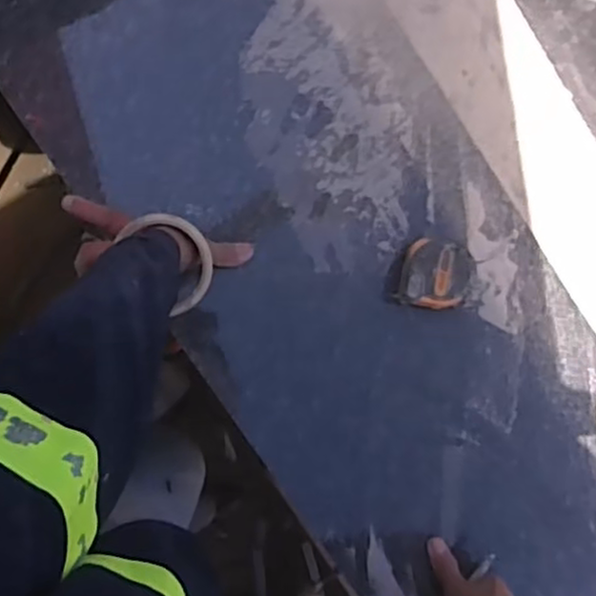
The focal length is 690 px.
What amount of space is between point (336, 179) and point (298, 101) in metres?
0.089

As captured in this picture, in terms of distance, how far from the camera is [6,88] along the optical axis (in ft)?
2.270

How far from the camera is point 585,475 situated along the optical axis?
77.9 centimetres

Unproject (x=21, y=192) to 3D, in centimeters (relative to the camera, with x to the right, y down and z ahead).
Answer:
(-57.1, -21.7, 140.7)

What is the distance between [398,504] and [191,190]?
1.299 feet

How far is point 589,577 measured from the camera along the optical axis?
2.553 feet

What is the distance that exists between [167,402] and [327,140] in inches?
31.53

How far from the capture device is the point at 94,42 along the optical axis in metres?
0.698

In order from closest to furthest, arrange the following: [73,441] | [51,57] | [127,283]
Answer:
1. [73,441]
2. [127,283]
3. [51,57]

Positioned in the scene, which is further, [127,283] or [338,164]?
[338,164]

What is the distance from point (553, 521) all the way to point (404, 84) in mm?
502

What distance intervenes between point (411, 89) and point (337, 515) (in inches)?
18.00

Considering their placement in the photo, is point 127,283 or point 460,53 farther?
point 460,53

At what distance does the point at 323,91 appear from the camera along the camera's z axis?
0.743 meters

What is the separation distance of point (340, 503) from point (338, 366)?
5.83 inches

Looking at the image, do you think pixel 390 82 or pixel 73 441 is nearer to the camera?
pixel 73 441

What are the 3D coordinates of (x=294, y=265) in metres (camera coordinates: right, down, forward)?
(-0.005, -0.032, 0.731)

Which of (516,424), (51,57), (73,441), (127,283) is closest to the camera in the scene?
(73,441)

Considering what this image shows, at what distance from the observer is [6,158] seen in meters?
1.402

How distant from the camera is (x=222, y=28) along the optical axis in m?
0.726

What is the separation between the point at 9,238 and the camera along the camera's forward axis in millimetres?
1417

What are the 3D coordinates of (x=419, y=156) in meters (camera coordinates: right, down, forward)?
(0.125, -0.146, 0.755)

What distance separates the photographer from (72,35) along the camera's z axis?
2.287ft
